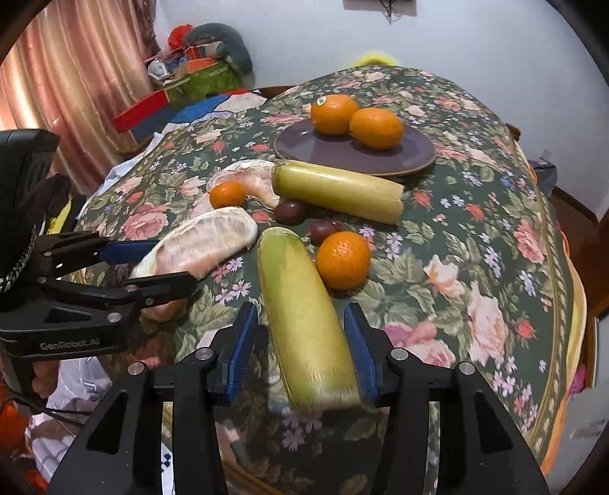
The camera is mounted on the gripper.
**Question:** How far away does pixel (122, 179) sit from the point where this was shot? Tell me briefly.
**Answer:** The camera is 36.6 centimeters from pixel (122, 179).

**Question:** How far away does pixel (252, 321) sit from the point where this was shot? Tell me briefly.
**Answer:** The camera is 10.2 centimeters from pixel (252, 321).

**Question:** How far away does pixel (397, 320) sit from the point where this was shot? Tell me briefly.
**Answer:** The camera is 13.2 centimeters from pixel (397, 320).

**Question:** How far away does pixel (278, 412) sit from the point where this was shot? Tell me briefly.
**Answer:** The camera is 10.3 centimeters from pixel (278, 412).

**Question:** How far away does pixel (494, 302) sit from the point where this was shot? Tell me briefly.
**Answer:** The camera is 13.0 centimeters from pixel (494, 302).

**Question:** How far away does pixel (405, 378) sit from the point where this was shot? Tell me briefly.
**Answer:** The camera is 6.1 centimeters from pixel (405, 378).

